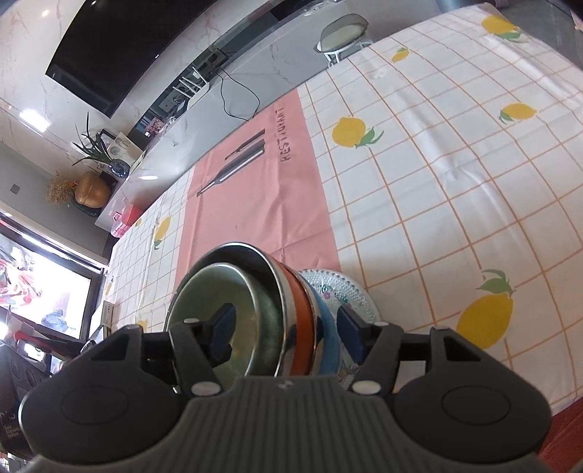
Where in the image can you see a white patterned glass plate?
(346,291)

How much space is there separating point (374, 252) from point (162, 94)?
1.865 metres

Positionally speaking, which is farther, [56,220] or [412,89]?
[56,220]

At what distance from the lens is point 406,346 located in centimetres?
8.3

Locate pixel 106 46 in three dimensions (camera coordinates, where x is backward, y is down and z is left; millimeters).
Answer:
(-1015, -1186, 1076)

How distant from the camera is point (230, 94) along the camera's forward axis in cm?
135.9

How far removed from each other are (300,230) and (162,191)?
1.923 metres

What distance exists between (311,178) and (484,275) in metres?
0.229

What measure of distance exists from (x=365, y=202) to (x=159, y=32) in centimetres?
160.7

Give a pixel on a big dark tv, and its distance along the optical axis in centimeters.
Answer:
(146,47), 111.6 centimeters

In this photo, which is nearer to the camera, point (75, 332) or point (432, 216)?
point (432, 216)

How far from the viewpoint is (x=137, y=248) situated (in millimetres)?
631

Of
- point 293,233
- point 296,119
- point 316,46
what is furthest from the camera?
point 316,46

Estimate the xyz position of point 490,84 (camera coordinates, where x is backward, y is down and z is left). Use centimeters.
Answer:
(-21.5, -19.3, -24.3)

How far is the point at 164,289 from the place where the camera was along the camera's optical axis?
45.0cm

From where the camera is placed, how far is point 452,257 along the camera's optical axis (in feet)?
0.623

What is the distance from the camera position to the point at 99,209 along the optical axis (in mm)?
2074

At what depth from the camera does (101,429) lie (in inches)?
1.38

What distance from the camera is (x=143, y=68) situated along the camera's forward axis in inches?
48.36
